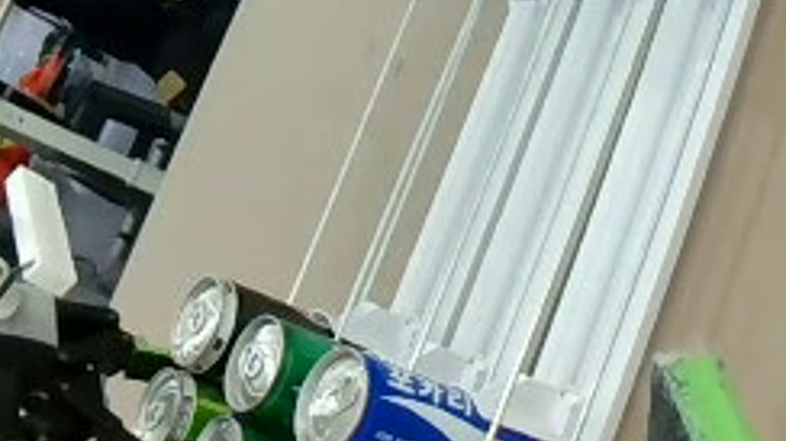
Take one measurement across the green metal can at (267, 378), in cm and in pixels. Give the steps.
Actual size: about 5.3 cm
Endpoints: (250, 419), (293, 322)
Size in pixels = sqrt((293 - 250)^2 + (419 - 322)^2) = 106 px
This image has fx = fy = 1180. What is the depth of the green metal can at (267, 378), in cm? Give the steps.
Depth = focal length * actual size / size in pixels = 1180 * 5.3 / 106 = 59.0 cm
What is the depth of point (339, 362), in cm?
52.1
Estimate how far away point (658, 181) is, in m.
0.605
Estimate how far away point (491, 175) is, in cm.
72.4
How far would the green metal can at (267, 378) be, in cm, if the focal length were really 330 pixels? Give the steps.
Depth = focal length * actual size / size in pixels = 330 * 5.3 / 106 = 16.5 cm
